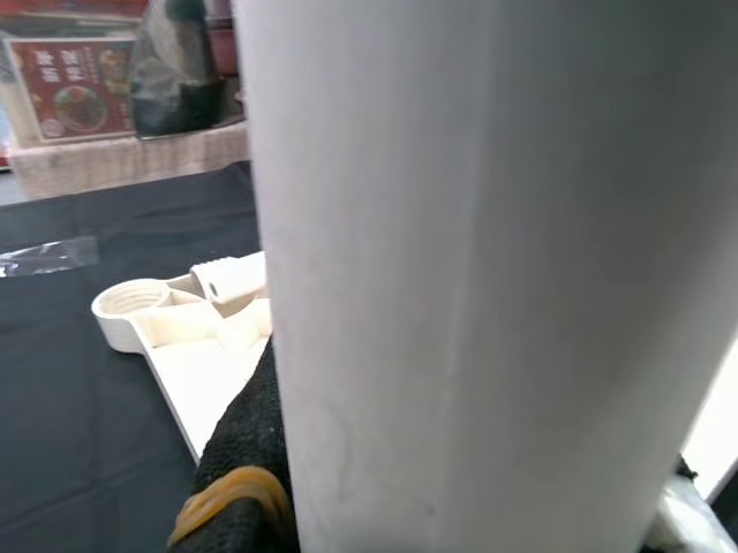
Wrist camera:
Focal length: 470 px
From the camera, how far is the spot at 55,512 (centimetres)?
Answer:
Roughly 23.3 cm.
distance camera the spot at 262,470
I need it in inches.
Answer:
I'd say 2.5 in.
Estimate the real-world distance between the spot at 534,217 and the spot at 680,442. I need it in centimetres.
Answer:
About 4.3 cm.
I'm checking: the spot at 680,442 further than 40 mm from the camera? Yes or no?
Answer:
yes
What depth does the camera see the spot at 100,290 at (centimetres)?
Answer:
41.6 cm, roughly.
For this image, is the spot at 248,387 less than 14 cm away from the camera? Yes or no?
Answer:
yes
